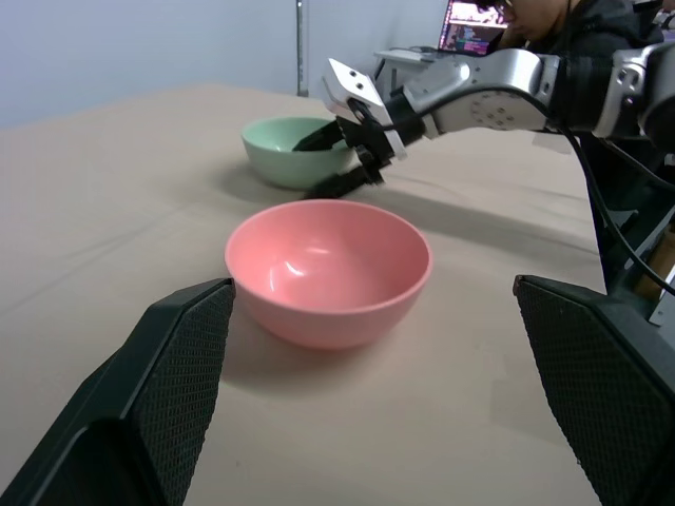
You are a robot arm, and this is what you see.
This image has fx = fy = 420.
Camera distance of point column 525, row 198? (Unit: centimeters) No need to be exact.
47 centimeters
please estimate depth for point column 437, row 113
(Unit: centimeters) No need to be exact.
38 centimeters
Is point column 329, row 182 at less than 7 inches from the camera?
no
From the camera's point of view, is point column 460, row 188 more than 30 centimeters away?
yes
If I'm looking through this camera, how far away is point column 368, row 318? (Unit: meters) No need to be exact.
0.22 meters
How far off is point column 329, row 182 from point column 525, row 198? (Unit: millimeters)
224 millimeters
